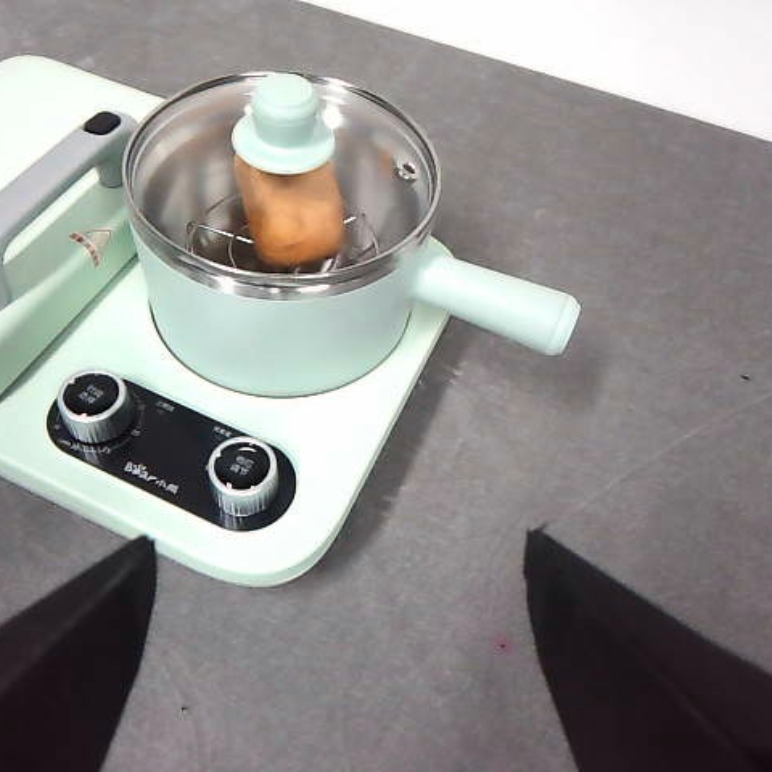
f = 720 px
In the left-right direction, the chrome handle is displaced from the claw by 15.6 cm left.
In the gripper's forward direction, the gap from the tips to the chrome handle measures 26.1 cm.
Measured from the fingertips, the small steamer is 22.8 cm away.
